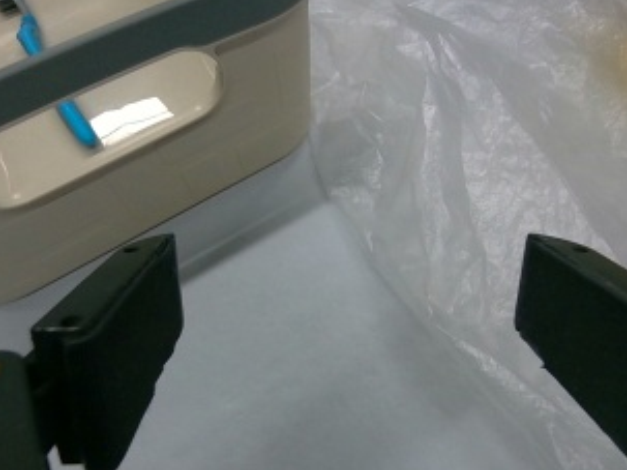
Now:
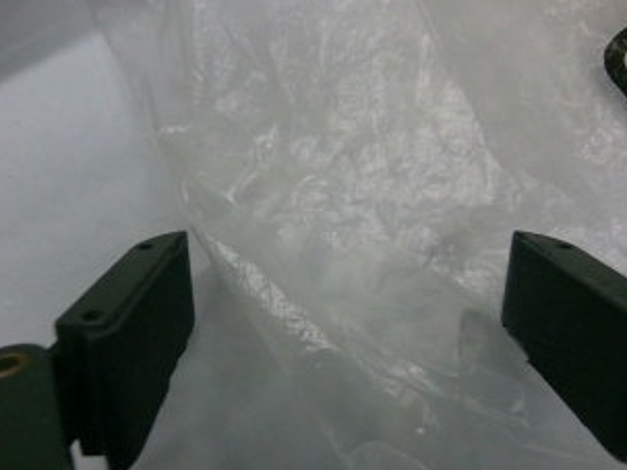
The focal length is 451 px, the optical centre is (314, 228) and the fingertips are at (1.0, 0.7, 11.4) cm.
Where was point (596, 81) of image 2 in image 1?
out of view
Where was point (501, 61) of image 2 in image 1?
[620, 218]
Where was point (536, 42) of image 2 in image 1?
out of view
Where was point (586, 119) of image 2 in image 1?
out of view
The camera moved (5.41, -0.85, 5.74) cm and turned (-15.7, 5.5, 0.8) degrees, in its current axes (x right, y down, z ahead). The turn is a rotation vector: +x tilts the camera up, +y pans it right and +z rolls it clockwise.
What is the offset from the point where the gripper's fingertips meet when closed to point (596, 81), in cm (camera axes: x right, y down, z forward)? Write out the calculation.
Match in image 1: out of view, so can't triangulate
Depth ~ 12.7 cm
Right of the camera ~ 8.1 cm
Down from the camera ~ -4.2 cm
From the fingertips = (right, down, depth) - fingertips = (8.1, -4.2, 12.7) - (1.0, 0.7, 11.4) = (7.1, -4.9, 1.3) cm
Between the fingers? no
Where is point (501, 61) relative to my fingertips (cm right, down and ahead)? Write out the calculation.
Match in image 1: (620, 218)
Lens distortion: small
Without the rotation = (620, 218) rotated by (15.7, -5.5, -0.8) degrees = (571, 91)
Shift in x = 571 - 501 = 70 px
Pixels from centre = 571 - 314 = 257 px
Depth = (focal length * move right - pixels from centre * move ahead) / shift = (451 * 5.41 - 257 * 5.74) / 70 = (2439.91 - 1475.18) / 70 = 964.73 / 70 = 13.8 cm
Right of the camera = (x - centre x) * depth / focal length = (501 - 314) * 13.8 / 451 = 5.7 cm
Down from the camera = (y - centre y) * depth / focal length = (61 - 228) * 13.8 / 451 = -5.1 cm
From the fingertips = (right, down, depth) - fingertips = (5.7, -5.1, 13.8) - (1.0, 0.7, 11.4) = (4.7, -5.8, 2.4) cm
Between the fingers? no
